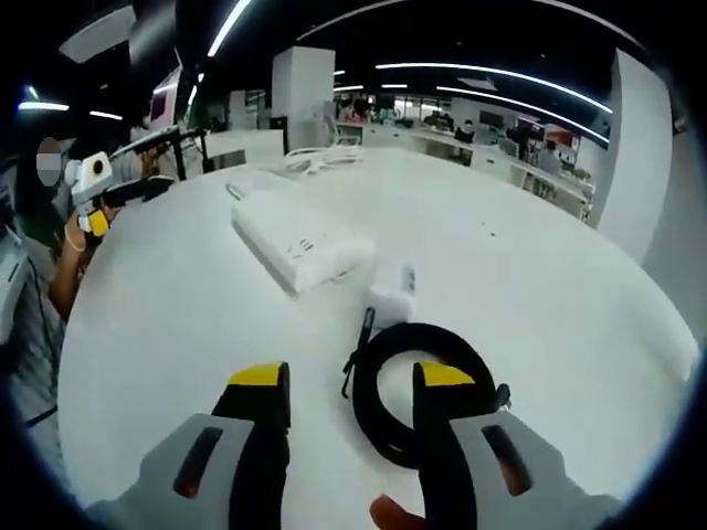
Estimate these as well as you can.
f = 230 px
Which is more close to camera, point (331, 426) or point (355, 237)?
point (331, 426)
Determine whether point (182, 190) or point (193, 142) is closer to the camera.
point (182, 190)
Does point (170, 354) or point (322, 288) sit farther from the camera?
point (322, 288)
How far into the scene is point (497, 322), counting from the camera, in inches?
approx. 6.9 inches
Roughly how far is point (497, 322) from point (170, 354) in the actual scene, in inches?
approx. 11.0 inches
